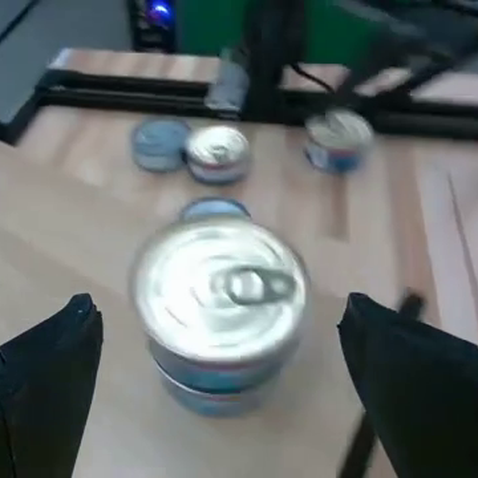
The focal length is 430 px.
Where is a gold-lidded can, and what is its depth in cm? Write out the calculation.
Location: (217, 145)
Opposite edges: (186, 154), (250, 154)
Span in pixels = 250 − 186 = 64 px
Real span ≈ 8.4 cm
Distance = focal length × real span ÷ span in pixels = 430 × 8.4 ÷ 64 = 56.4 cm
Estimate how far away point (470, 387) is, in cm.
6.4
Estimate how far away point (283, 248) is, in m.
0.217
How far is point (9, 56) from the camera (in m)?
2.678
